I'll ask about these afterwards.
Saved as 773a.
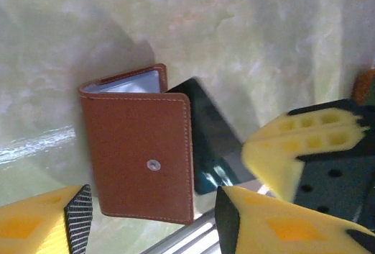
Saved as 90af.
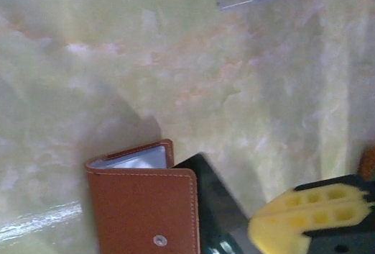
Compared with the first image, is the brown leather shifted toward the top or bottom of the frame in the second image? Bottom
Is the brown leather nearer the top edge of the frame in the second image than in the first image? No
